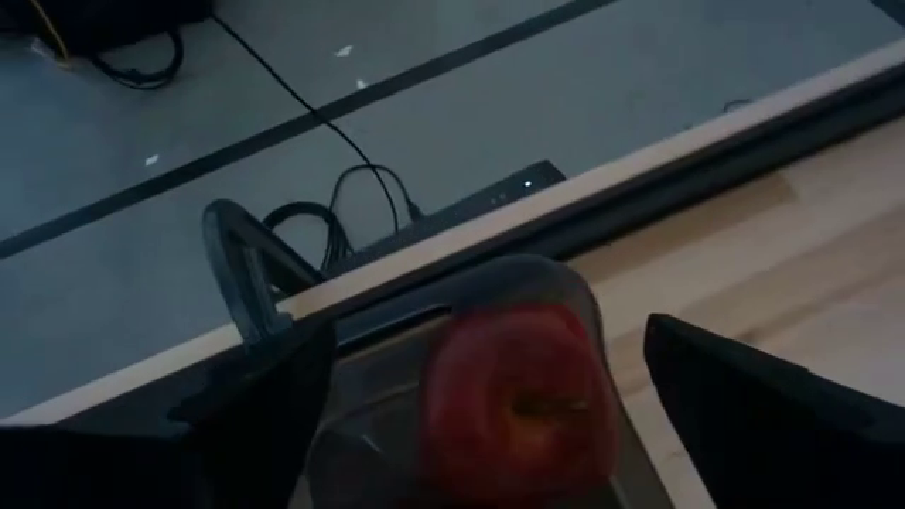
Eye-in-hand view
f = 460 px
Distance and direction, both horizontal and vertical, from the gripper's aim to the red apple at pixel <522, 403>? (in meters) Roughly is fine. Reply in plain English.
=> Before approaching the red apple at pixel <522, 403>, the arm must first move 0.01 m to the right and 0.02 m down.
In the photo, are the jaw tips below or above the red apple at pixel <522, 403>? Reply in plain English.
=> In the photo, the jaw tips are above the red apple at pixel <522, 403>.
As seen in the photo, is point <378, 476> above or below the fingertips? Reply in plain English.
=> Point <378, 476> appears below the fingertips in the photo.
